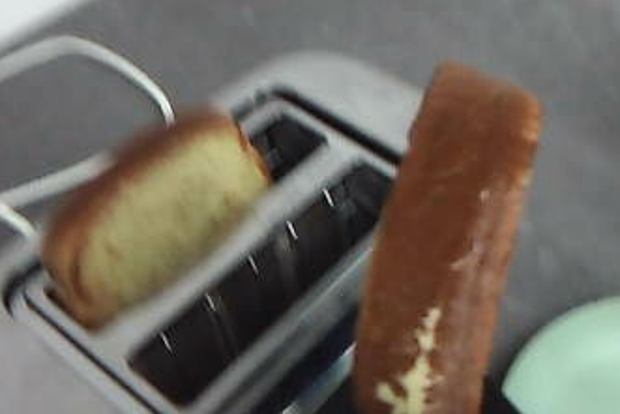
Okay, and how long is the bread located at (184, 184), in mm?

About 98 millimetres.

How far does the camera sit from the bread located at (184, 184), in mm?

About 365 millimetres.

